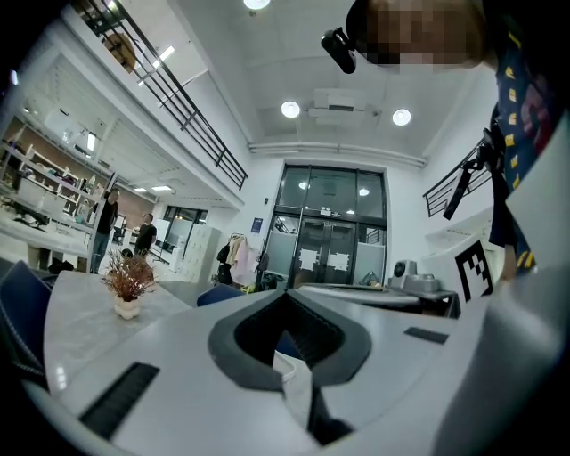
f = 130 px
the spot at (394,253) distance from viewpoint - 9.7 ft
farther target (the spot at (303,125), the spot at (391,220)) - The spot at (303,125)
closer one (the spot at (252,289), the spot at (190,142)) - The spot at (190,142)
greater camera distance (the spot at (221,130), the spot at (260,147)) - The spot at (260,147)
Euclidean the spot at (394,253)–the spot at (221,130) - 18.9 ft
